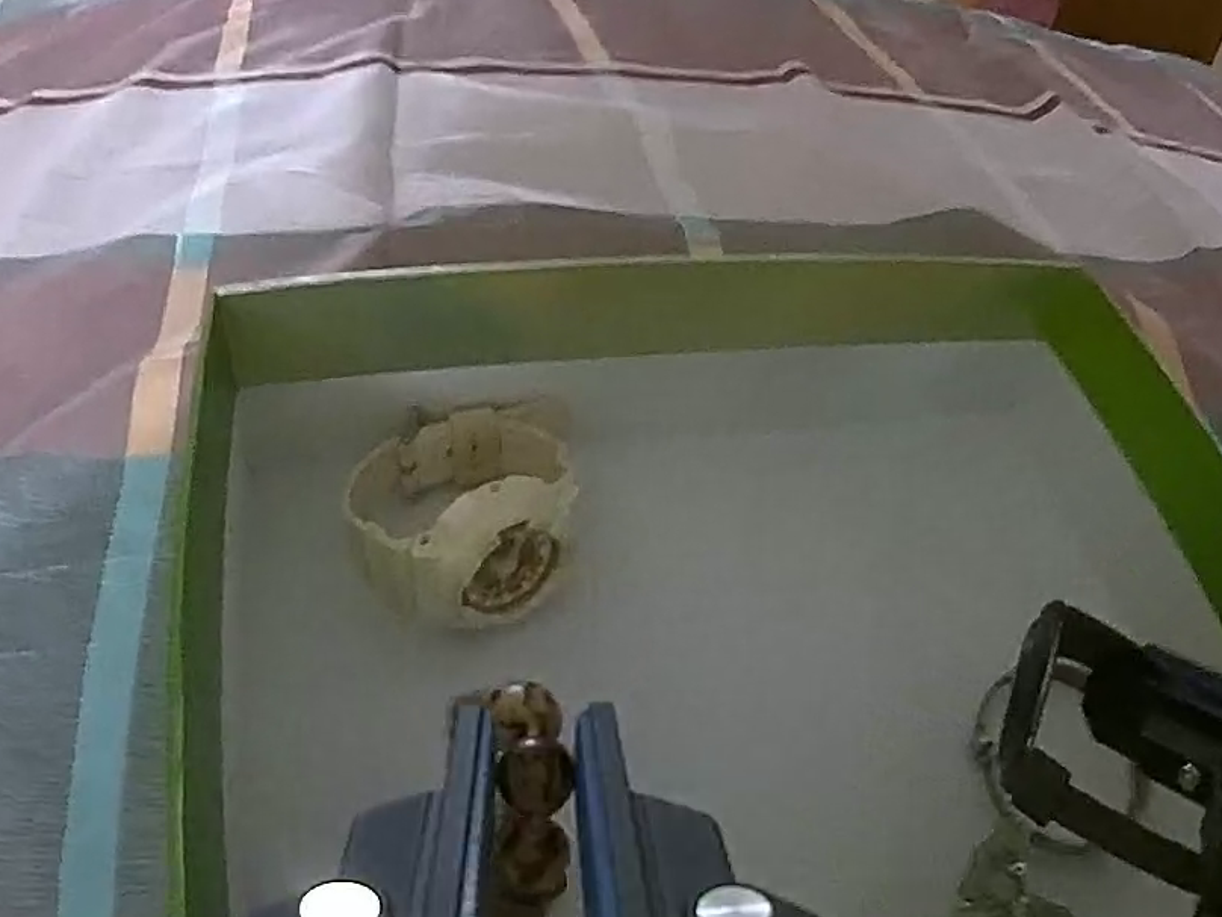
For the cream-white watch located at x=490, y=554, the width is 5.6 cm.
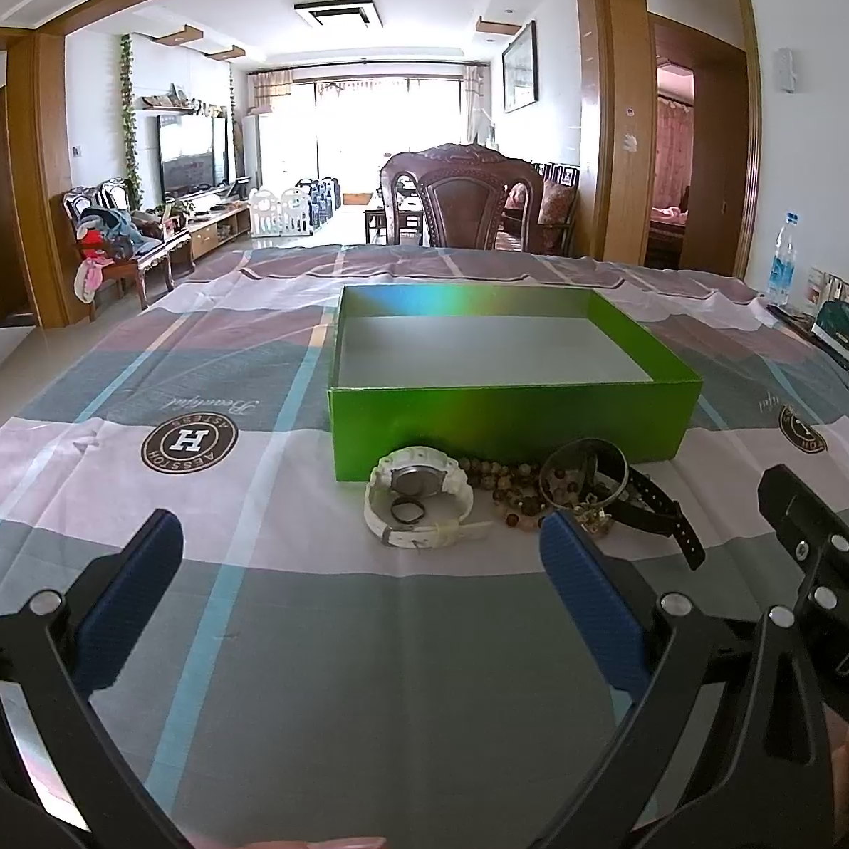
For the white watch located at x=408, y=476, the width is 6.5 cm.
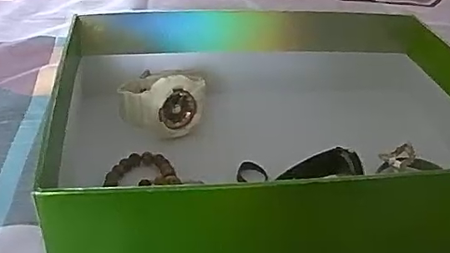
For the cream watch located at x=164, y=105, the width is 5.7 cm.
